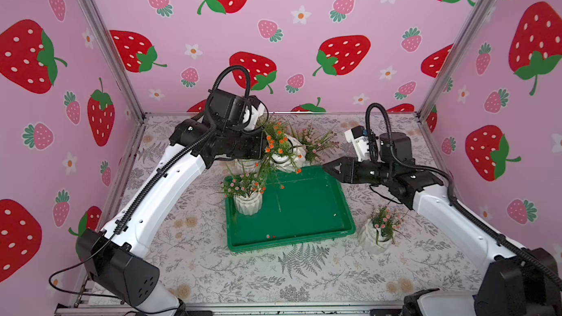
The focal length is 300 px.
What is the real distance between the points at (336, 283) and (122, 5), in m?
1.041
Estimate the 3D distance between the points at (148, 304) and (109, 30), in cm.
84.7
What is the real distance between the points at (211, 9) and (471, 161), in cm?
98.2
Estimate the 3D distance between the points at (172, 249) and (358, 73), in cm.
88.8
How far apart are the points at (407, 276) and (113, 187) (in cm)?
100.3
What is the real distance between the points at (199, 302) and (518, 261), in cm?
70.3
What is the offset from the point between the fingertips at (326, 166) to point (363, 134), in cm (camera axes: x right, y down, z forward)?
8.1, -8.6, -6.5
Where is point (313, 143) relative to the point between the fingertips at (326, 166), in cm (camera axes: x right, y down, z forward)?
-1.1, -6.5, 14.1
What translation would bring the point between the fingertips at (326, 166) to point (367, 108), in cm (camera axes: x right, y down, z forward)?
7.2, -14.6, -12.0
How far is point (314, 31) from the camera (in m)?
0.999
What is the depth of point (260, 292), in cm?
81.3
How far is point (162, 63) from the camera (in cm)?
109.9
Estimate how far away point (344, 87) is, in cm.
118.2
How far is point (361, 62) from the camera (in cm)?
108.9
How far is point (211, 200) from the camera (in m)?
0.992
